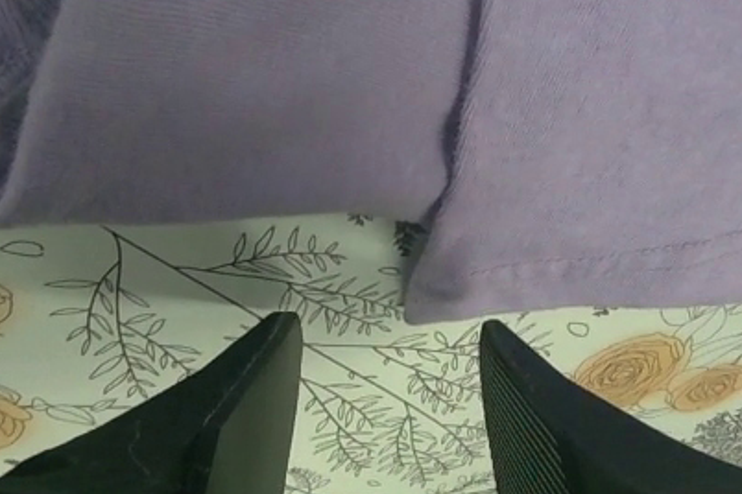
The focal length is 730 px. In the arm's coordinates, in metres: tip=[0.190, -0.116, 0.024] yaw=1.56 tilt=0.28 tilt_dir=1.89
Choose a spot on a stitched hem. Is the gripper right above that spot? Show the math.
Stitched hem: pixel (700, 247)
Where the gripper would land: (367, 285)
Offset right in the picture ≈ 0.075 m
Offset up in the picture ≈ 0.003 m
Picture right, in the arm's axes = (cos(yaw), sin(yaw)) = (cos(1.56), sin(1.56)) = (0.011, 1.000)
Picture up, in the arm's axes = (-sin(yaw), cos(yaw)) = (-1.000, 0.011)
Move = offset right × picture right + offset up × picture up = 0.075 × (0.011, 1.000) + 0.003 × (-1.000, 0.011) = (-0.002, 0.075) m
New position = tip + move = (0.190, -0.116) + (-0.002, 0.075) = (0.188, -0.041) m
Length of the move = √((-0.002)² + 0.075²) = 0.075 m
Lined up (within 0.02 m)? 0.075 ≥ 0.02, so no
